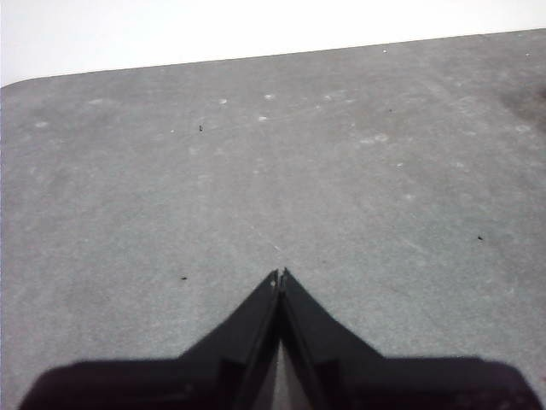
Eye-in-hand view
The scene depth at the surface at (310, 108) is 0.49 m.
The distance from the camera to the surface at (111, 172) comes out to 0.39 m.
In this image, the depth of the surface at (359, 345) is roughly 0.08 m.
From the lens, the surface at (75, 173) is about 0.39 m away.
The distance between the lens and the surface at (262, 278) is 0.27 m.
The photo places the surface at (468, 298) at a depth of 0.24 m.
